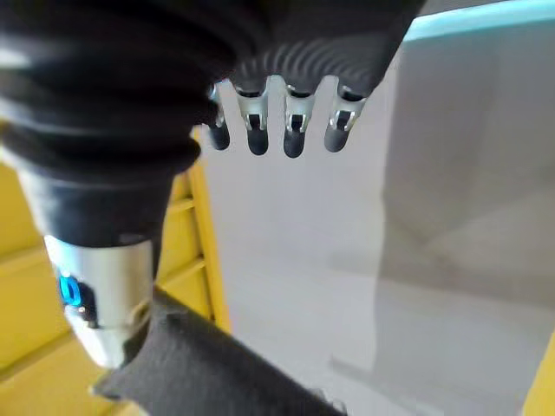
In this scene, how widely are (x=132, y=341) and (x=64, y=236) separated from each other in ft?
0.130

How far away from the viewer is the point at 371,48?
3.36 inches

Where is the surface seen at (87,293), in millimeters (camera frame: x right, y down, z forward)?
(-45, 18, 70)

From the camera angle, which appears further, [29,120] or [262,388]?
[262,388]

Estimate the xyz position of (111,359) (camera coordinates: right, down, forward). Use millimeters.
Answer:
(-46, 42, 83)

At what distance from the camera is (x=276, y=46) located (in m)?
0.076

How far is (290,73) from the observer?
0.095m

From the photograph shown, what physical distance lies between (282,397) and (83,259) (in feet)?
0.395

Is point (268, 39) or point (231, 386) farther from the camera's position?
point (231, 386)

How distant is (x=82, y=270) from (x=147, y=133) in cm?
3.8

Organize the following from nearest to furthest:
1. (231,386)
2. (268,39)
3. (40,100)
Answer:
(40,100), (268,39), (231,386)

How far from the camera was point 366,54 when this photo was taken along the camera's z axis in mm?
89

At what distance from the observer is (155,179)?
60 millimetres

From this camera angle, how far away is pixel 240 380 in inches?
5.42

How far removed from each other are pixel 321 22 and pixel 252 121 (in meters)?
0.103

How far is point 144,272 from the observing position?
0.075 m

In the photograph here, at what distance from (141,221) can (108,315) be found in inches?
1.17

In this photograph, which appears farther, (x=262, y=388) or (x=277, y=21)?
(x=262, y=388)

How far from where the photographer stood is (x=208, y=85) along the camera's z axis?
6.3cm

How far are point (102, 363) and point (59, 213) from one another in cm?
5.6

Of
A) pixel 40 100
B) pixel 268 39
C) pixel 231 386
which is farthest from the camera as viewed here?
pixel 231 386

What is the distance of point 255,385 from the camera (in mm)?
137

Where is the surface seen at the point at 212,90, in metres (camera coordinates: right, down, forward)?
(-0.013, -0.032, 0.067)
